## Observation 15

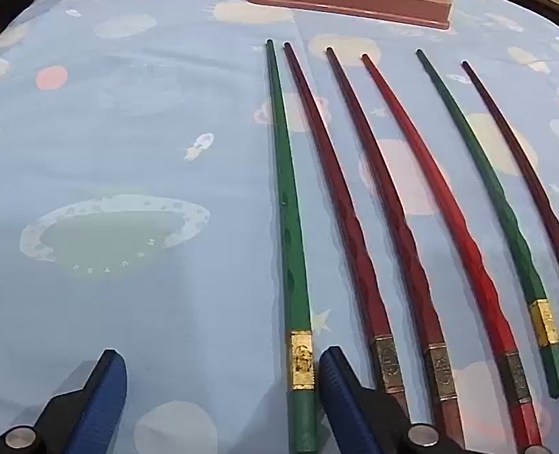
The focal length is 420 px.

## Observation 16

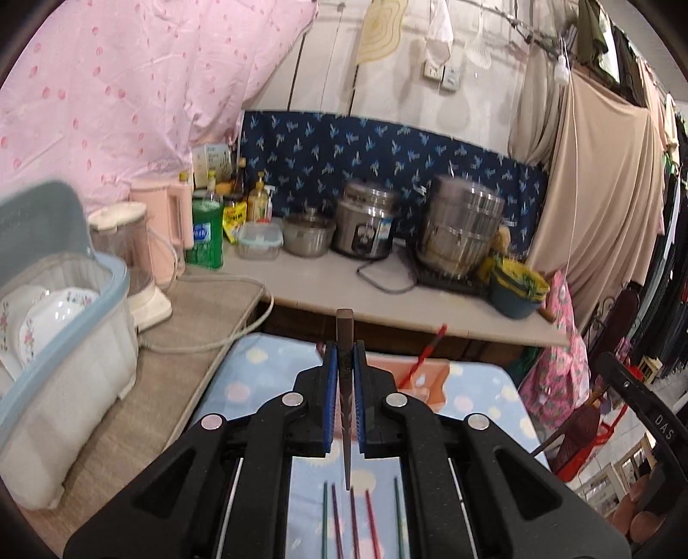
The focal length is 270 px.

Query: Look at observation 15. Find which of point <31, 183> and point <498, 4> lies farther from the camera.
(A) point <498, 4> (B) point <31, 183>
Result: A
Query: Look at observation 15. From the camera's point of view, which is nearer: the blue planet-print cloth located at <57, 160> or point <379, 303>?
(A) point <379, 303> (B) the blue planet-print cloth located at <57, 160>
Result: A
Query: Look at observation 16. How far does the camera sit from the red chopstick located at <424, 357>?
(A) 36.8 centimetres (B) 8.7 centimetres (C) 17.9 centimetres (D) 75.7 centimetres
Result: A
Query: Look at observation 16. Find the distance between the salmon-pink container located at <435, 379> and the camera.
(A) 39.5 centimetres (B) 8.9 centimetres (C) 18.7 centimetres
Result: A
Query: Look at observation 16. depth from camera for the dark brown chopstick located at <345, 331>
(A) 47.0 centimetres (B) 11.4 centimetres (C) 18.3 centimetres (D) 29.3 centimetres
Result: B
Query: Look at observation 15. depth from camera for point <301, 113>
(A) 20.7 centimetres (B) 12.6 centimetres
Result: A
